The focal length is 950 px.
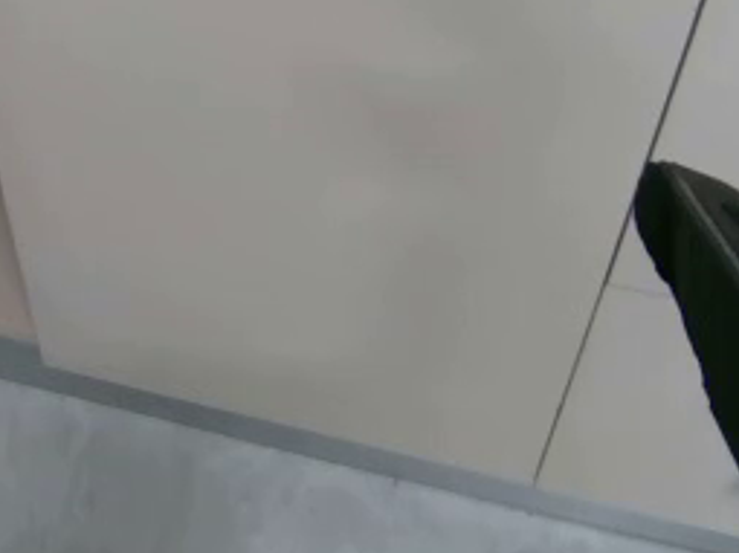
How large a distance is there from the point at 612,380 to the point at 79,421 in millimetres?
480

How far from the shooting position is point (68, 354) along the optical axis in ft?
2.497

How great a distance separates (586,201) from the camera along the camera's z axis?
56.1cm

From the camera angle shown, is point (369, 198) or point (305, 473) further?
point (305, 473)

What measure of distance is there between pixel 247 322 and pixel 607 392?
0.811 ft

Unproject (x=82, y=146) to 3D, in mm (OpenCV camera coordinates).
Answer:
(-186, -84, 594)

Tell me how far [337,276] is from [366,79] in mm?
157

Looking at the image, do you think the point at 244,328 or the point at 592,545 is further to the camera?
the point at 592,545

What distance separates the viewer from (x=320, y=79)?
0.529 meters

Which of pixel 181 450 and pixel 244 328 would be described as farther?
pixel 181 450

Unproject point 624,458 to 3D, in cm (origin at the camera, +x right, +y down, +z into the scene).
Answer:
(17.4, 12.7, 72.0)

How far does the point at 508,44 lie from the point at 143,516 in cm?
53.0

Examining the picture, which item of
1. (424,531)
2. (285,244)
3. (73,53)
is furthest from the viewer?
(424,531)

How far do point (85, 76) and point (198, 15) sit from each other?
92 mm

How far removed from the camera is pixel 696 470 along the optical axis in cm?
71.5

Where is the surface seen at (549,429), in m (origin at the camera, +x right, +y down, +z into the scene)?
(0.122, 0.107, 0.712)

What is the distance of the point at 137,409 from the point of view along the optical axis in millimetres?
880

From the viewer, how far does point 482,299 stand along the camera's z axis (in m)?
0.630

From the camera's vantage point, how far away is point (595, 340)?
63.8 centimetres

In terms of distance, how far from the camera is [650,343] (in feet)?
2.076

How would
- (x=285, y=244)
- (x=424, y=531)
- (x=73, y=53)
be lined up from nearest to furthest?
(x=73, y=53)
(x=285, y=244)
(x=424, y=531)

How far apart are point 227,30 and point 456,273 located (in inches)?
8.37

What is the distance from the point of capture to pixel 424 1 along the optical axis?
1.591ft
